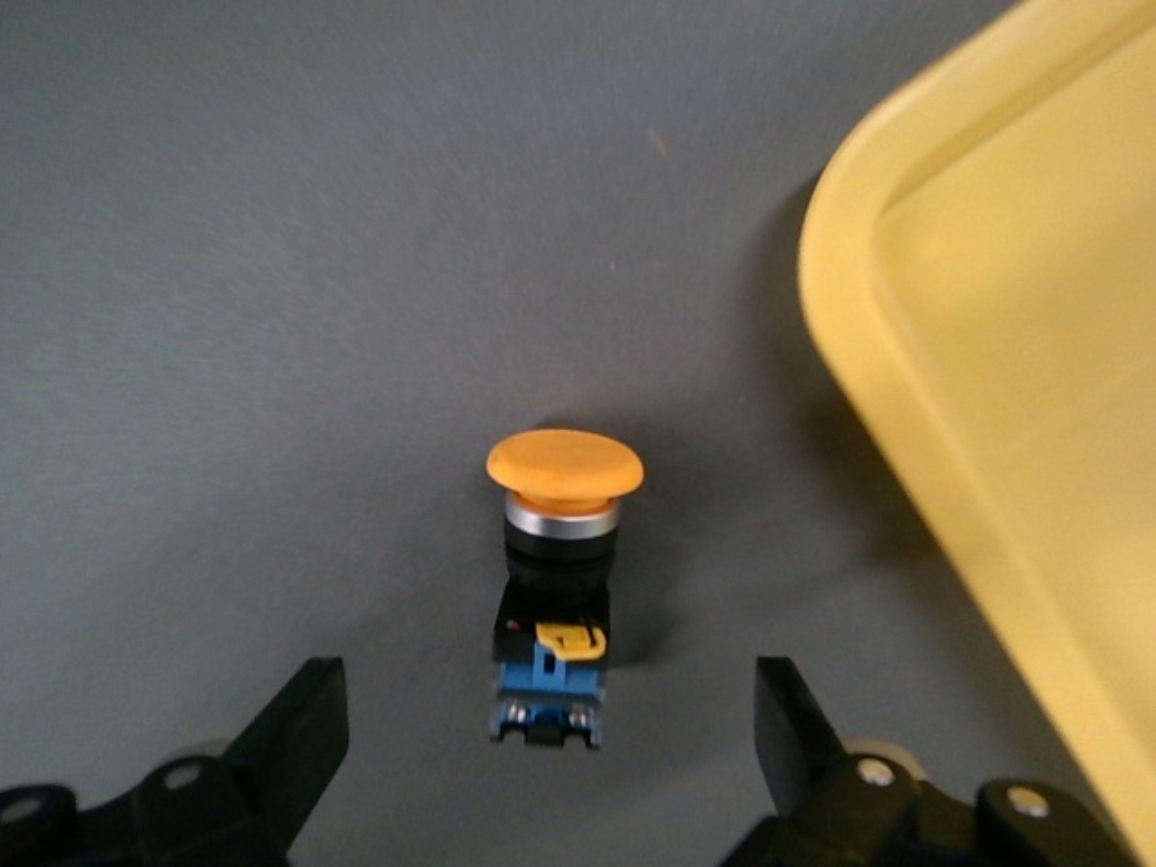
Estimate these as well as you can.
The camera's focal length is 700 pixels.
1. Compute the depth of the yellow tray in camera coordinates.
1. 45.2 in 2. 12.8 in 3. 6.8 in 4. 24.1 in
3. 6.8 in
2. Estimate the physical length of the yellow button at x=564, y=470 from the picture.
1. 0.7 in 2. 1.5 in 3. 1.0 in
2. 1.5 in
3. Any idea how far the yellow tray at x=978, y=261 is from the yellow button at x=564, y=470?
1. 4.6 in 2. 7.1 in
1. 4.6 in
